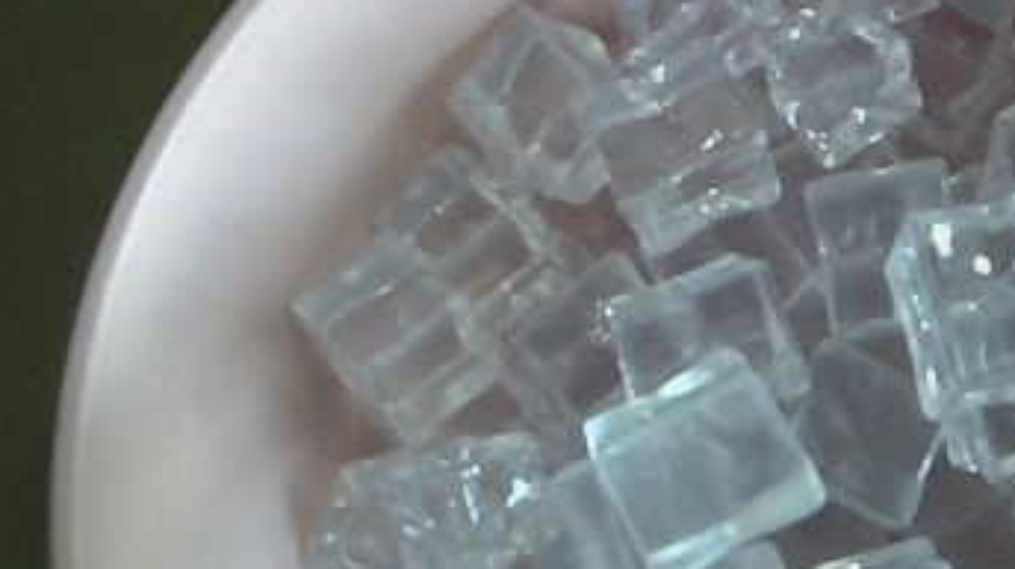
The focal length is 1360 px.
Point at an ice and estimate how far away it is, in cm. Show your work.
Location: (700, 461)
Edges: (619, 508), (785, 419)
Apparent size = sqrt((785 - 619)^2 + (508 - 419)^2) = 188 px
True size: about 2.5 cm
Depth = focal length * true size / apparent size = 1360 * 2.5 / 188 = 18.1 cm
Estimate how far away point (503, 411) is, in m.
0.219
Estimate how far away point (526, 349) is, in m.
0.218
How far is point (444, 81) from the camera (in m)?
0.224
